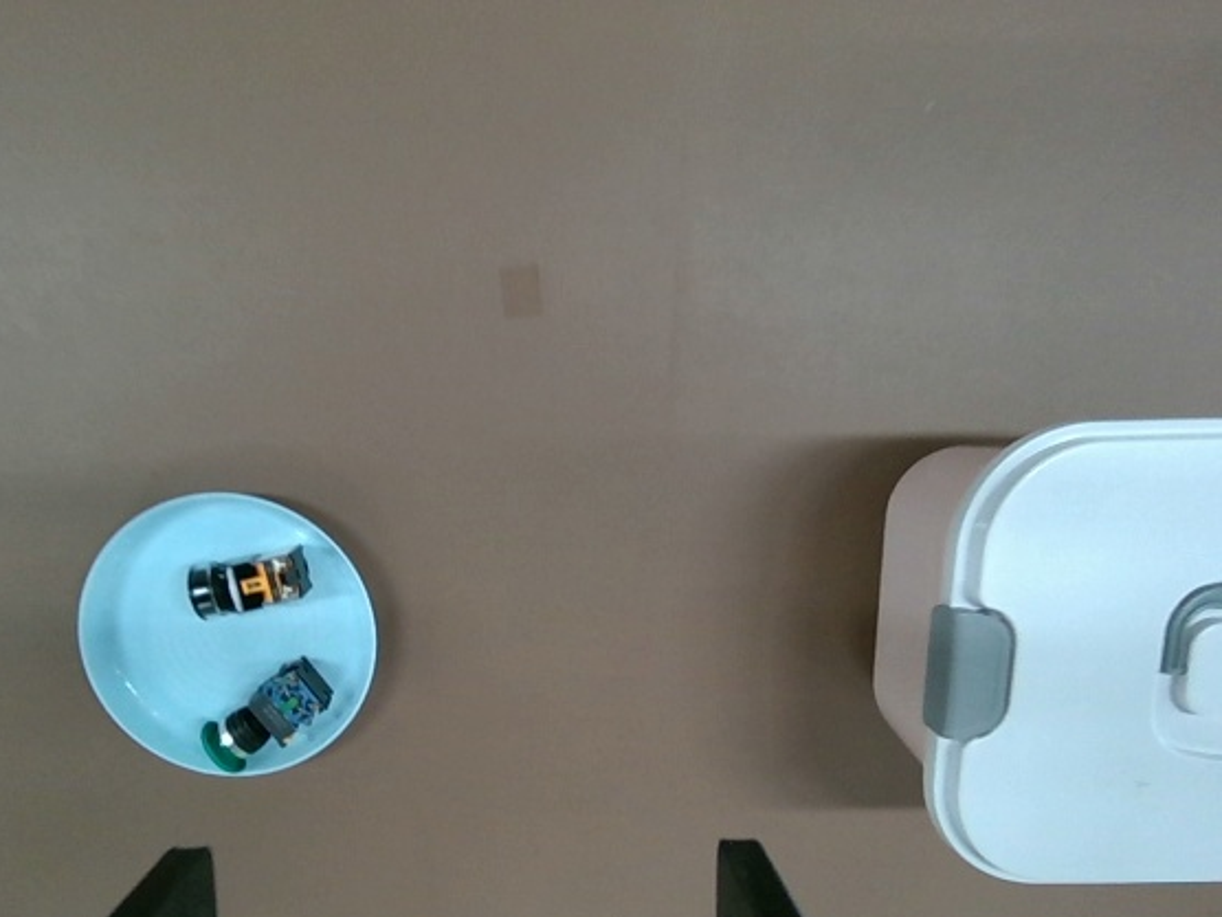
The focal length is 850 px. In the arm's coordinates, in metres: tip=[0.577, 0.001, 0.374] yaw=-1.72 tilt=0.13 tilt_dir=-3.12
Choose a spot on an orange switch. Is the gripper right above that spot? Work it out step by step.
Orange switch: at (251, 586)
Spot straight below the gripper: (495, 508)
Gap right in the picture ≈ -0.145 m
Gap up in the picture ≈ -0.037 m
Picture right, in the arm's axes = (cos(yaw), sin(yaw)) = (cos(-1.72), sin(-1.72)) = (-0.149, -0.989)
Picture up, in the arm's axes = (-sin(yaw), cos(yaw)) = (0.989, -0.149)
Move = gap right * picture right + gap up * picture up = -0.145 * (-0.149, -0.989) + (-0.037) * (0.989, -0.149) = (-0.015, 0.149) m
Goal = tip + move = (0.577, 0.001) + (-0.015, 0.149) = (0.562, 0.150) m
Length of the move = sqrt((-0.015)^2 + 0.149^2) = 0.150 m
Lined up (within 0.02 m)? 0.150 >= 0.02, so no
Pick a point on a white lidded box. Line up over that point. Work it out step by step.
White lidded box: at (1091, 647)
Spot straight below the gripper: (495, 508)
Gap right in the picture ≈ 0.286 m
Gap up in the picture ≈ -0.046 m
Picture right, in the arm's axes = (cos(yaw), sin(yaw)) = (cos(-1.72), sin(-1.72)) = (-0.149, -0.989)
Picture up, in the arm's axes = (-sin(yaw), cos(yaw)) = (0.989, -0.149)
Move = gap right * picture right + gap up * picture up = 0.286 * (-0.149, -0.989) + (-0.046) * (0.989, -0.149) = (-0.088, -0.276) m
Goal = tip + move = (0.577, 0.001) + (-0.088, -0.276) = (0.489, -0.275) m
Length of the move = sqrt((-0.088)^2 + (-0.276)^2) = 0.290 m
Lined up before moving (within 0.02 m)? 0.290 >= 0.02, so no
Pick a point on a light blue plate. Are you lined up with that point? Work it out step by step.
Light blue plate: at (135, 638)
Spot straight below the gripper: (495, 508)
Gap right in the picture ≈ -0.232 m
Gap up in the picture ≈ -0.079 m
Picture right, in the arm's axes = (cos(yaw), sin(yaw)) = (cos(-1.72), sin(-1.72)) = (-0.149, -0.989)
Picture up, in the arm's axes = (-sin(yaw), cos(yaw)) = (0.989, -0.149)
Move = gap right * picture right + gap up * picture up = -0.232 * (-0.149, -0.989) + (-0.079) * (0.989, -0.149) = (-0.044, 0.241) m
Goal = tip + move = (0.577, 0.001) + (-0.044, 0.241) = (0.533, 0.242) m
Length of the move = sqrt((-0.044)^2 + 0.241^2) = 0.245 m
Lined up (within 0.02 m)? 0.245 >= 0.02, so no
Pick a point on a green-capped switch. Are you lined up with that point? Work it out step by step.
Green-capped switch: at (267, 713)
Spot straight below the gripper: (495, 508)
Gap right in the picture ≈ -0.143 m
Gap up in the picture ≈ -0.119 m
Picture right, in the arm's axes = (cos(yaw), sin(yaw)) = (cos(-1.72), sin(-1.72)) = (-0.149, -0.989)
Picture up, in the arm's axes = (-sin(yaw), cos(yaw)) = (0.989, -0.149)
Move = gap right * picture right + gap up * picture up = -0.143 * (-0.149, -0.989) + (-0.119) * (0.989, -0.149) = (-0.096, 0.159) m
Goal = tip + move = (0.577, 0.001) + (-0.096, 0.159) = (0.481, 0.160) m
Length of the move = sqrt((-0.096)^2 + 0.159^2) = 0.186 m
Lined up (within 0.02 m)? 0.186 >= 0.02, so no
